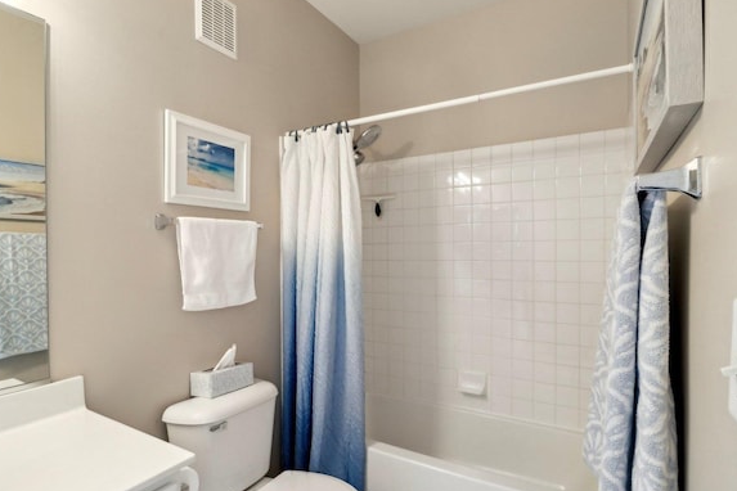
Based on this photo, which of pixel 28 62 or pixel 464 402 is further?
pixel 464 402

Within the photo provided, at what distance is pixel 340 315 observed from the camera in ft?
5.89

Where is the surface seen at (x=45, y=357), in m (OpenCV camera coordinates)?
(-0.93, 0.32, 1.09)

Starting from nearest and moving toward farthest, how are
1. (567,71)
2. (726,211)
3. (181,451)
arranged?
(726,211), (181,451), (567,71)

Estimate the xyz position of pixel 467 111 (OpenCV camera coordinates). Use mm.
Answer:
(566, -772, 2334)

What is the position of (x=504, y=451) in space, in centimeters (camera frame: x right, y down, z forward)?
(72, 110, 211)

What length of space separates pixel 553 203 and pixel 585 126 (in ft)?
1.35

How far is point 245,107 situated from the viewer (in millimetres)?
1774

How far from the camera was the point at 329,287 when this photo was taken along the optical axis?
174 centimetres

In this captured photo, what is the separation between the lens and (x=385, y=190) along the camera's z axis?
2.53 m

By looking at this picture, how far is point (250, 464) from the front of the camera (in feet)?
4.84

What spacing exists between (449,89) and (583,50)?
0.69 meters

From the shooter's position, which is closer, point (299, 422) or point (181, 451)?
point (181, 451)

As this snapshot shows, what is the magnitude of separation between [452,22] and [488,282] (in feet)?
5.02

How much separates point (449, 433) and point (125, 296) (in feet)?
6.00

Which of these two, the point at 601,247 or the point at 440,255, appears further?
the point at 440,255

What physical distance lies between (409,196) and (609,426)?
1.81m

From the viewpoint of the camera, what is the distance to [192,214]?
5.00ft

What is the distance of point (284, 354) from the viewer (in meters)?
1.87

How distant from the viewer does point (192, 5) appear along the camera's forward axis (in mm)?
1543

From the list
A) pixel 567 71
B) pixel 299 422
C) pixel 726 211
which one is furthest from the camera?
pixel 567 71

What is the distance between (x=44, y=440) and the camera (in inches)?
38.4

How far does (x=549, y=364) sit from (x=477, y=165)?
1.13 m
